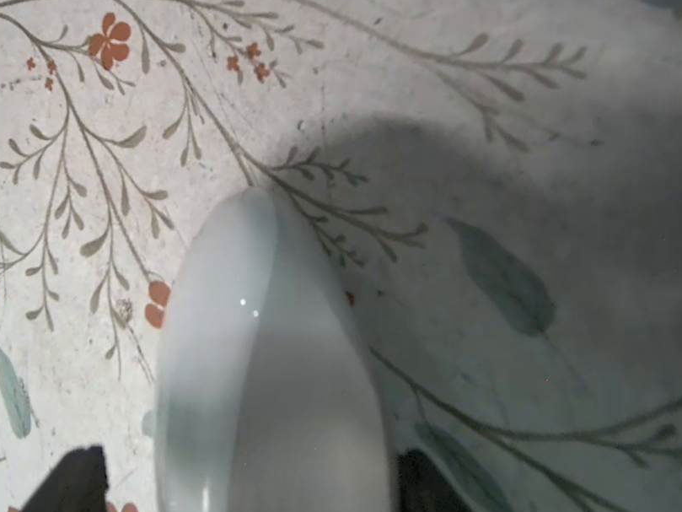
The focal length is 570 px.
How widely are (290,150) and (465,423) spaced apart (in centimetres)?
6.6

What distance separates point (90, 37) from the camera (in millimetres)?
152

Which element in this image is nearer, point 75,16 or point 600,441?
point 600,441

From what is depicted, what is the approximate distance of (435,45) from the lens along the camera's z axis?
0.394ft

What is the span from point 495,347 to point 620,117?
48mm

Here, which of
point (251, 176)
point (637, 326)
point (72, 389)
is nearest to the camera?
point (637, 326)

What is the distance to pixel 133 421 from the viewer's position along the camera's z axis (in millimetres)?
163

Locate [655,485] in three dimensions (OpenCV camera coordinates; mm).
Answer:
(54, 36, 120)

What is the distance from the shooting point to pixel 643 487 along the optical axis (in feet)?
0.40

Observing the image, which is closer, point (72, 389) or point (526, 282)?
point (526, 282)

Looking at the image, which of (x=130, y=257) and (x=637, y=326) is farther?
(x=130, y=257)

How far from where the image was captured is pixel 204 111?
5.58 inches

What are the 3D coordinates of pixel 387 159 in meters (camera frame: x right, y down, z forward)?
(0.009, -0.021, 0.127)

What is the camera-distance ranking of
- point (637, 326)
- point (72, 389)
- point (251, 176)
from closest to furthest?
point (637, 326) → point (251, 176) → point (72, 389)

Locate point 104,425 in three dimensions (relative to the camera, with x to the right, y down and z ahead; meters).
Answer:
(-0.071, 0.046, 0.167)

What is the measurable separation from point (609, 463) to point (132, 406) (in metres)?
0.12

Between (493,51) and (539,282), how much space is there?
0.143 feet

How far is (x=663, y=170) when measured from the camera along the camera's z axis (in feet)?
0.36

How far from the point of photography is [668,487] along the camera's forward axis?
0.12 metres

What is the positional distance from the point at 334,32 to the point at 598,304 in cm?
7.4

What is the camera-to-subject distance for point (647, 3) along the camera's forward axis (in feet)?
0.35

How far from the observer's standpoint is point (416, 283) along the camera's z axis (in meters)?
0.13
